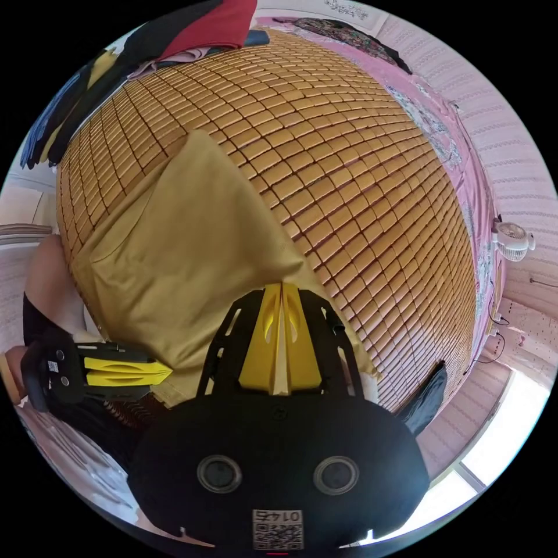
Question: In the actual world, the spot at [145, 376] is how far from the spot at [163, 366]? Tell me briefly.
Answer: Best guess: 3 cm.

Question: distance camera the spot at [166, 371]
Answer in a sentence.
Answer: Its depth is about 16 cm.

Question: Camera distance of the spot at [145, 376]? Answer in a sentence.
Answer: The depth is 14 cm.

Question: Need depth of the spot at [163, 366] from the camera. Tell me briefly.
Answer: Somewhere near 16 cm.

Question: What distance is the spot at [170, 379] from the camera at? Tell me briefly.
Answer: 16 cm.

